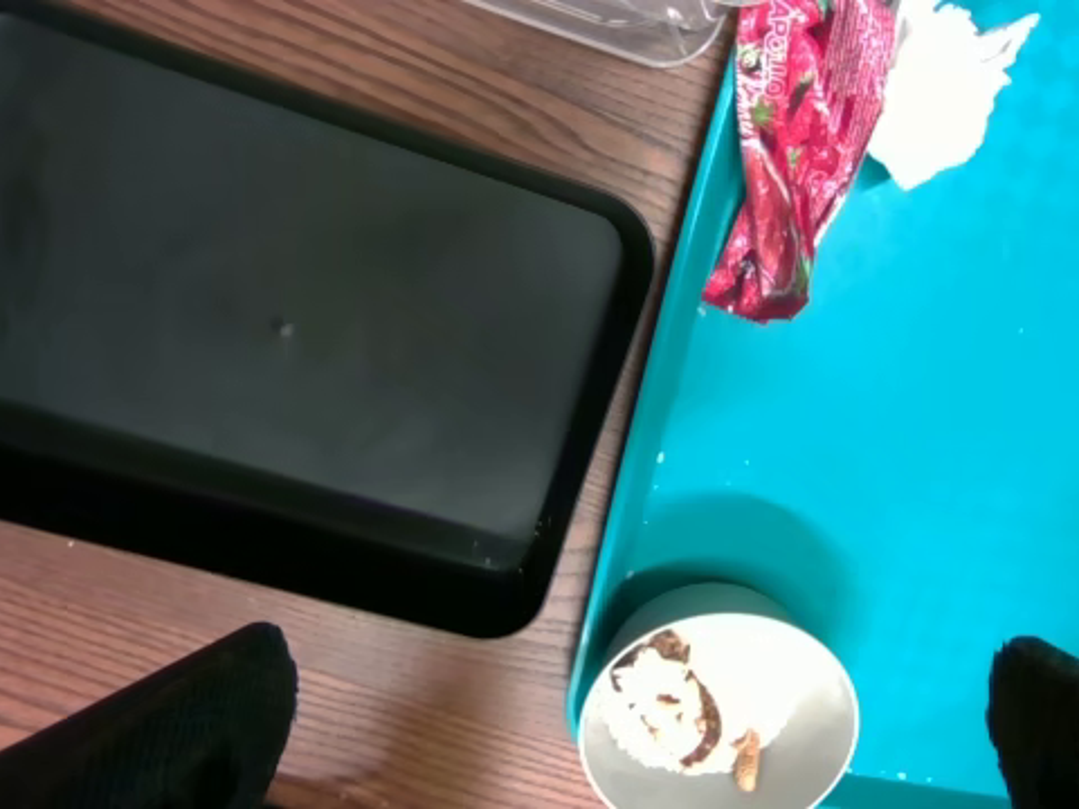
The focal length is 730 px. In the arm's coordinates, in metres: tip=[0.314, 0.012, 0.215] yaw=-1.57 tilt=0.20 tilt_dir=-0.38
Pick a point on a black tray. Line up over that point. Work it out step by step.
Black tray: at (279, 311)
Where the gripper would land: (604, 349)
Error right in the image ≈ -0.131 m
Error up in the image ≈ 0.016 m
Image right, in the arm's axes = (cos(yaw), sin(yaw)) = (cos(-1.57), sin(-1.57)) = (0.001, -1.000)
Image up, in the arm's axes = (-sin(yaw), cos(yaw)) = (1.000, 0.001)
Move = error right × image right + error up × image up = -0.131 × (0.001, -1.000) + 0.016 × (1.000, 0.001) = (0.016, 0.131) m
Goal = tip + move = (0.314, 0.012) + (0.016, 0.131) = (0.330, 0.143) m
Distance to move = √(0.016² + 0.131²) = 0.132 m
Already lined up (within 0.02 m)? 0.132 ≥ 0.02, so no
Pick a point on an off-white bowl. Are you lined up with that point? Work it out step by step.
Off-white bowl: at (720, 614)
Where the gripper would land: (604, 349)
Error right in the image ≈ 0.048 m
Error up in the image ≈ -0.107 m
Image right, in the arm's axes = (cos(yaw), sin(yaw)) = (cos(-1.57), sin(-1.57)) = (0.001, -1.000)
Image up, in the arm's axes = (-sin(yaw), cos(yaw)) = (1.000, 0.001)
Move = error right × image right + error up × image up = 0.048 × (0.001, -1.000) + (-0.107) × (1.000, 0.001) = (-0.107, -0.048) m
Goal = tip + move = (0.314, 0.012) + (-0.107, -0.048) = (0.207, -0.036) m
Distance to move = √((-0.107)² + (-0.048)²) = 0.117 m
Lined up (within 0.02 m)? 0.117 ≥ 0.02, so no
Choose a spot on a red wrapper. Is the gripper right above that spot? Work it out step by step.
Red wrapper: at (814, 43)
Where the gripper would land: (604, 349)
Error right in the image ≈ 0.073 m
Error up in the image ≈ 0.114 m
Image right, in the arm's axes = (cos(yaw), sin(yaw)) = (cos(-1.57), sin(-1.57)) = (0.001, -1.000)
Image up, in the arm's axes = (-sin(yaw), cos(yaw)) = (1.000, 0.001)
Move = error right × image right + error up × image up = 0.073 × (0.001, -1.000) + 0.114 × (1.000, 0.001) = (0.114, -0.073) m
Goal = tip + move = (0.314, 0.012) + (0.114, -0.073) = (0.428, -0.061) m
Distance to move = √(0.114² + (-0.073)²) = 0.135 m
Lined up (within 0.02 m)? 0.135 ≥ 0.02, so no
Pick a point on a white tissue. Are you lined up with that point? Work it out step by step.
White tissue: at (954, 59)
Where the gripper would land: (604, 349)
Error right in the image ≈ 0.121 m
Error up in the image ≈ 0.109 m
Image right, in the arm's axes = (cos(yaw), sin(yaw)) = (cos(-1.57), sin(-1.57)) = (0.001, -1.000)
Image up, in the arm's axes = (-sin(yaw), cos(yaw)) = (1.000, 0.001)
Move = error right × image right + error up × image up = 0.121 × (0.001, -1.000) + 0.109 × (1.000, 0.001) = (0.109, -0.121) m
Goal = tip + move = (0.314, 0.012) + (0.109, -0.121) = (0.423, -0.109) m
Distance to move = √(0.109² + (-0.121)²) = 0.163 m
Lined up (within 0.02 m)? 0.163 ≥ 0.02, so no
